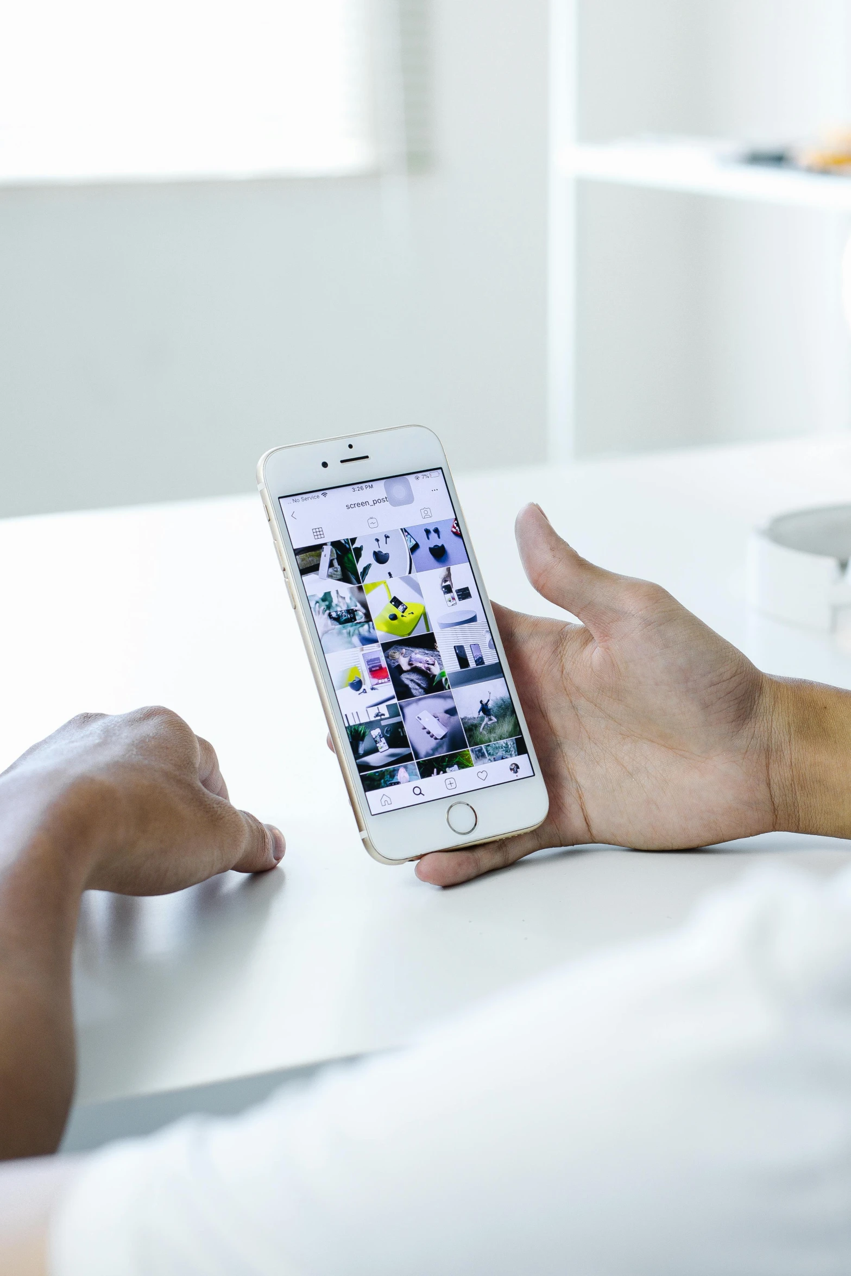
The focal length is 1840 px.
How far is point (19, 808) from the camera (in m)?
0.52
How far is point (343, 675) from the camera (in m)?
0.59
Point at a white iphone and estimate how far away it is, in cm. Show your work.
Pixel: (411, 643)
Opposite edges: (338, 440), (468, 842)
Size in pixels = sqrt((468 - 338)^2 + (842 - 440)^2) = 422 px
Physical size: about 13.7 cm
Distance = focal length * physical size / size in pixels = 1840 * 13.7 / 422 = 59.7 cm
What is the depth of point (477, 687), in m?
0.60
